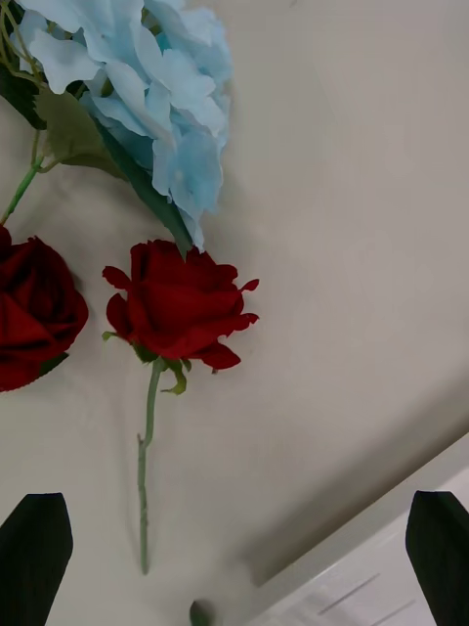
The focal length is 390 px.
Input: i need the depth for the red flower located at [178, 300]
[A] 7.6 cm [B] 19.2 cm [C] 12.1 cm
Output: B
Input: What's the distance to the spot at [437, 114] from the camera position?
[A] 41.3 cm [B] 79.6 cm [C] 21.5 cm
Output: C
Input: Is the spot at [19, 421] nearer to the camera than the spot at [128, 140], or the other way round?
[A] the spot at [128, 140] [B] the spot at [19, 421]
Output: A
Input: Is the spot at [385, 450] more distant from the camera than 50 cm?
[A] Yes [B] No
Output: B
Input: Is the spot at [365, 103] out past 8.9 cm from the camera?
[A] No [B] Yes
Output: B
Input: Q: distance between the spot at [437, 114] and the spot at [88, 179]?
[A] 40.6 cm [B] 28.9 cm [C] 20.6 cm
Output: C
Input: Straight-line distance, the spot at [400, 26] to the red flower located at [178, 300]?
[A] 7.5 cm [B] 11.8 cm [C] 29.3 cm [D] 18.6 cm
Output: D
